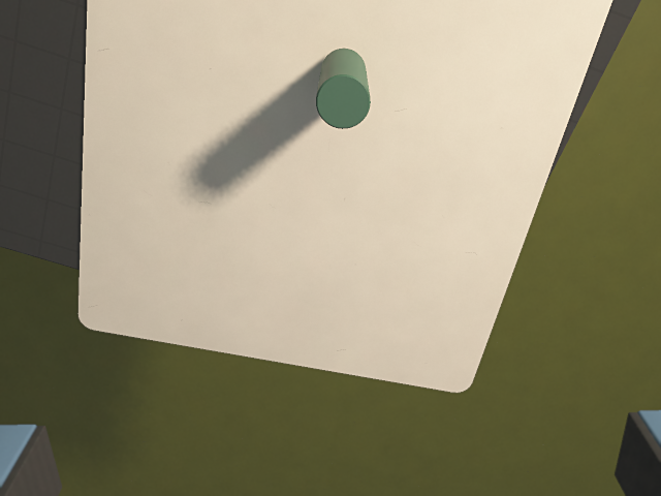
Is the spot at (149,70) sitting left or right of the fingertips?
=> Left, judging by the image.
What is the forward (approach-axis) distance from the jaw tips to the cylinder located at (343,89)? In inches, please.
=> 10.5 inches more.
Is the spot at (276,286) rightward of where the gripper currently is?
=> no
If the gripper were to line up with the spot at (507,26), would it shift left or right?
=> It's right for the spot at (507,26).
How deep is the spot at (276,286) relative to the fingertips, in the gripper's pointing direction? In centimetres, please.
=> It's 35.3 centimetres.
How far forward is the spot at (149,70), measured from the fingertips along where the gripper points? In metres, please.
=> 0.355 metres or so.
